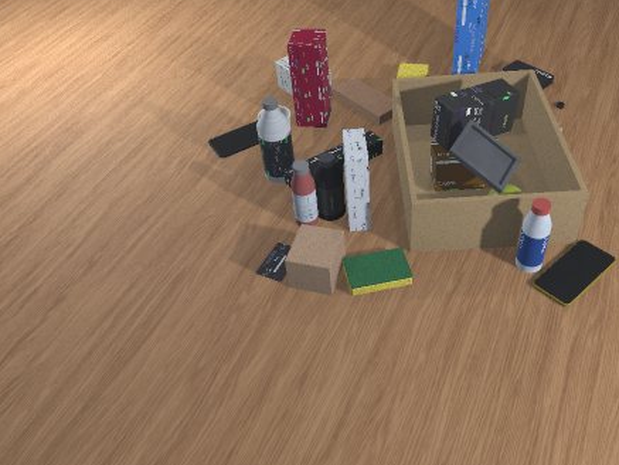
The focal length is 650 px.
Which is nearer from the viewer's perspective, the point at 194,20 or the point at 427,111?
the point at 427,111

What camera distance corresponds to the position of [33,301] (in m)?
1.185

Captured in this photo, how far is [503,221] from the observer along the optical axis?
113.3 cm

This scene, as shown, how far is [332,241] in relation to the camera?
1127 mm

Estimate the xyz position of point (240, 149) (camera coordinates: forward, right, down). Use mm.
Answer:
(1444, -153, -184)

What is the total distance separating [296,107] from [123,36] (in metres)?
0.718

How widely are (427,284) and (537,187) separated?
339mm

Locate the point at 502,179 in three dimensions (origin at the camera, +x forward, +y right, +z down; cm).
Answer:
(118.0, 35.4, -9.8)

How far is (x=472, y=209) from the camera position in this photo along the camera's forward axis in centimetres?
111.2

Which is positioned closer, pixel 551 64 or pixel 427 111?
pixel 427 111

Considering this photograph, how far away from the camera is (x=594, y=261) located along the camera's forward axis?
112.4cm

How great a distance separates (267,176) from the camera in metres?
1.367

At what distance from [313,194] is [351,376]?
14.23 inches

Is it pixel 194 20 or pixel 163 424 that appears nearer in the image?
pixel 163 424

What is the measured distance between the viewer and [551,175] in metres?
1.251

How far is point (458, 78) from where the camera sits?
1375 millimetres

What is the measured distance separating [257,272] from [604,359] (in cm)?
59.8
